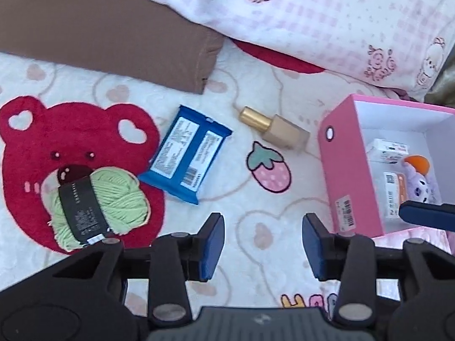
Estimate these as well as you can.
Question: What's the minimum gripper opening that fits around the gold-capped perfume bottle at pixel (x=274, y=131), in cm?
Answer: 4.3 centimetres.

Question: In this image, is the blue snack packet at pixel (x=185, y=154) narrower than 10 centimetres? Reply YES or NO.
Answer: YES.

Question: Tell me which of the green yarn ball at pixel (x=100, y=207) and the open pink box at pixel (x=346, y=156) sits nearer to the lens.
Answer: The green yarn ball.

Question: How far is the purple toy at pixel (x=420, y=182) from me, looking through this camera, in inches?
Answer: 20.2 inches.

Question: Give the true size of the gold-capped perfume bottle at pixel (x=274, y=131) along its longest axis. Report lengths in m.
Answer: 0.113 metres.

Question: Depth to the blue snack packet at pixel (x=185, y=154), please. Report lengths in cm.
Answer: 41.4 centimetres.

